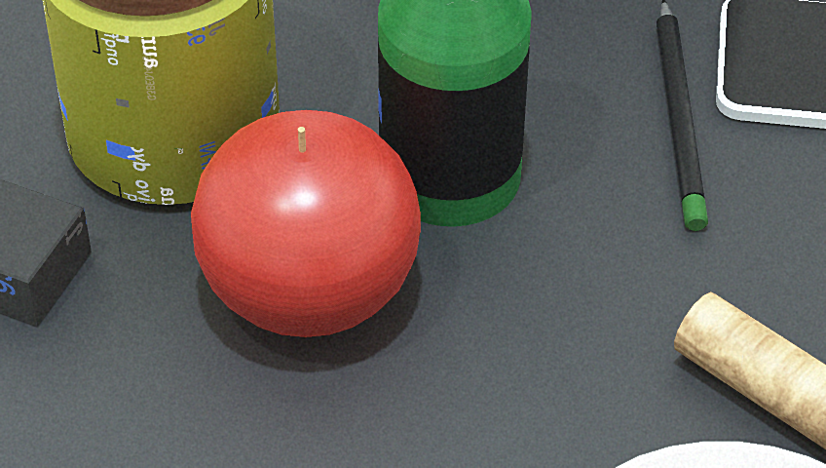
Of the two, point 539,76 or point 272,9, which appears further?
point 539,76

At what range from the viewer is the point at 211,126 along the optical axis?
770 millimetres

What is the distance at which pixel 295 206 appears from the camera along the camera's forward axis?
70.8cm

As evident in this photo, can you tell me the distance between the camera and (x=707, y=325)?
2.410 feet

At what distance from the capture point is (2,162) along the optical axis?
81.8 cm

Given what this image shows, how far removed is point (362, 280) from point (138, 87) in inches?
4.36

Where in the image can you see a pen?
[681,121]

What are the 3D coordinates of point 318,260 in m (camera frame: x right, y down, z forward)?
(-0.032, 0.009, 0.709)

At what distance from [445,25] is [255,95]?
89 millimetres

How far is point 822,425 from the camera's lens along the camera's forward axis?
71.3 cm

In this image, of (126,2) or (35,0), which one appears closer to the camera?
(126,2)

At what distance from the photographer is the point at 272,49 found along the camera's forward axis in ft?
2.565

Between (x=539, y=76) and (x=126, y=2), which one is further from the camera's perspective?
(x=539, y=76)

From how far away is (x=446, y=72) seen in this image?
0.735 meters

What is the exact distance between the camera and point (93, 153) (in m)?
0.787

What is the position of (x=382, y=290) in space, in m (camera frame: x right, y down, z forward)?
(-0.011, 0.020, 0.728)

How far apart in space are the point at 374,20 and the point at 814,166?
0.632ft

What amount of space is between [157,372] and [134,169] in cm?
8.2
